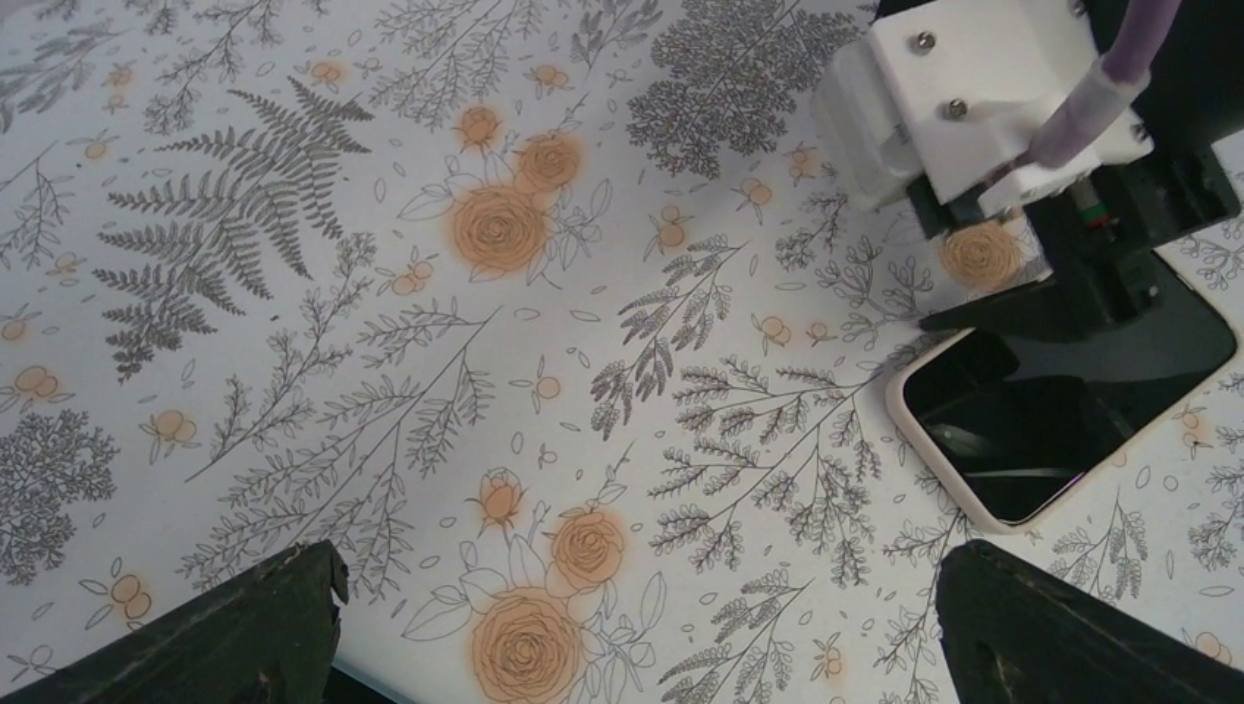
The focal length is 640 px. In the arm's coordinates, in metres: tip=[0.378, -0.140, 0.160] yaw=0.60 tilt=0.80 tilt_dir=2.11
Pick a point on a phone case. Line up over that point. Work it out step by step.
Phone case: at (904, 418)
Spot straight below the gripper: (616, 585)
Offset right in the picture: about 0.118 m
Offset up in the picture: about 0.063 m
Picture right, in the arm's axes = (cos(yaw), sin(yaw)) = (cos(0.60), sin(0.60)) = (0.825, 0.565)
Picture up, in the arm's axes = (-sin(yaw), cos(yaw)) = (-0.565, 0.825)
Move = offset right * picture right + offset up * picture up = 0.118 * (0.825, 0.565) + 0.063 * (-0.565, 0.825) = (0.062, 0.119) m
Goal = tip + move = (0.378, -0.140) + (0.062, 0.119) = (0.440, -0.021) m
Distance to move = sqrt(0.062^2 + 0.119^2) = 0.134 m
Lined up before moving (within 0.02 m)? 0.134 >= 0.02, so no
